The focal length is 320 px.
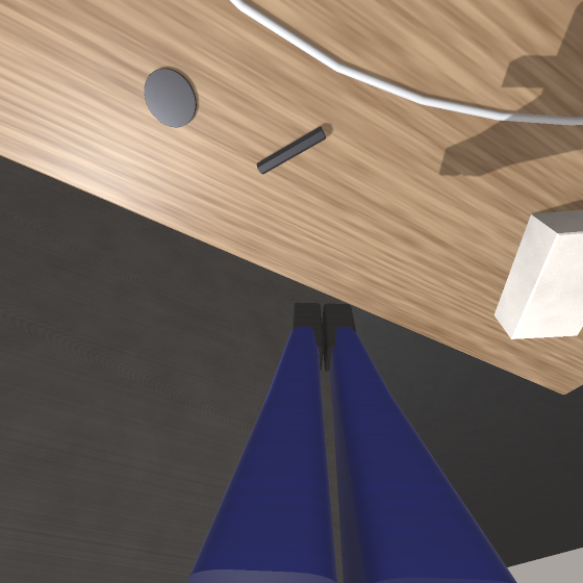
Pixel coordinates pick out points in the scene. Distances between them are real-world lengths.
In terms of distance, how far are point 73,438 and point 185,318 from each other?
0.250 m

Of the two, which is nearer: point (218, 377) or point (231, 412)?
point (231, 412)

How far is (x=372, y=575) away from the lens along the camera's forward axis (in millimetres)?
48

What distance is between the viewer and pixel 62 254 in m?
0.555

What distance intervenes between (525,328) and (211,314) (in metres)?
0.509

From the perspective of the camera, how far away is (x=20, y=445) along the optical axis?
34.5 centimetres

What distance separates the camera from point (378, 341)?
1556mm

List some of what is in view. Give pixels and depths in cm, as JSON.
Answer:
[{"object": "box", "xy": [546, 279], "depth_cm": 18.6}, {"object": "coin", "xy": [170, 97], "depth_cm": 15.6}]

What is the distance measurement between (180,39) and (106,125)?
0.059 metres

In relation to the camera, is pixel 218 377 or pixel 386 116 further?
pixel 218 377

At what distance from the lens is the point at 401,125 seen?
163 mm

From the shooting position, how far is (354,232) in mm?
200

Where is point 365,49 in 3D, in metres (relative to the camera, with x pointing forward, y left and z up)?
(0.144, -0.034, 0.110)

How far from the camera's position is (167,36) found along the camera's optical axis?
0.144 meters

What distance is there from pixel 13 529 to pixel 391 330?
1417mm

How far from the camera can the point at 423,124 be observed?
0.162m

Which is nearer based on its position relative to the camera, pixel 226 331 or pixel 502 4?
pixel 502 4

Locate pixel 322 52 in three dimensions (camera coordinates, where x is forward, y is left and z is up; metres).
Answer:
(0.143, -0.014, 0.108)
